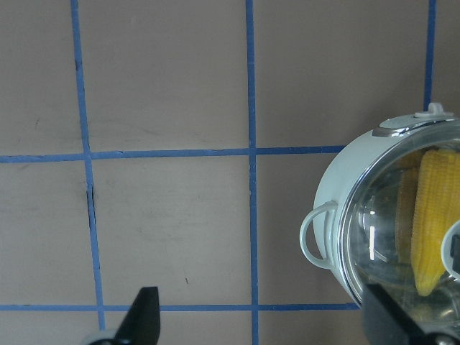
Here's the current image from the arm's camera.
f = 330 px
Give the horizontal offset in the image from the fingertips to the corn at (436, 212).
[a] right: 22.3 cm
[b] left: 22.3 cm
a
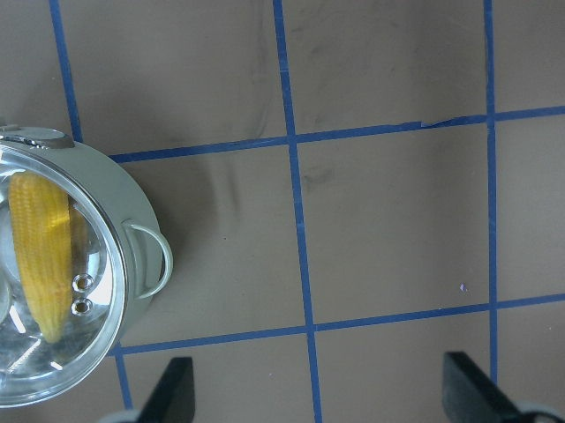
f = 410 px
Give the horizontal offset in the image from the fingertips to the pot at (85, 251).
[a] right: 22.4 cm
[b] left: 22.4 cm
b
